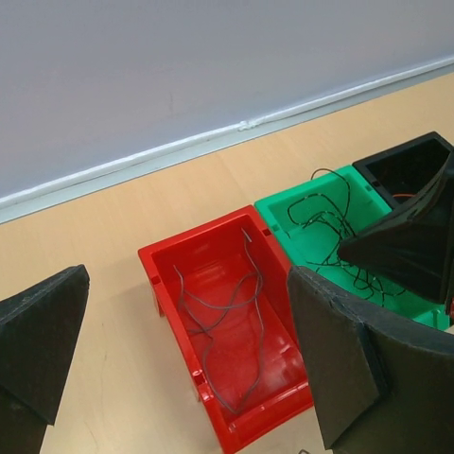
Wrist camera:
- fingertips—the red plastic bin at [208, 254] distance?
- 23.0 cm
- How much left-right adjustment before the fingers are lined up with the green plastic bin at [308, 245]?
- 12.9 cm right
- how much further forward from the fingertips to the green plastic bin at [308, 245]
- 17.2 cm
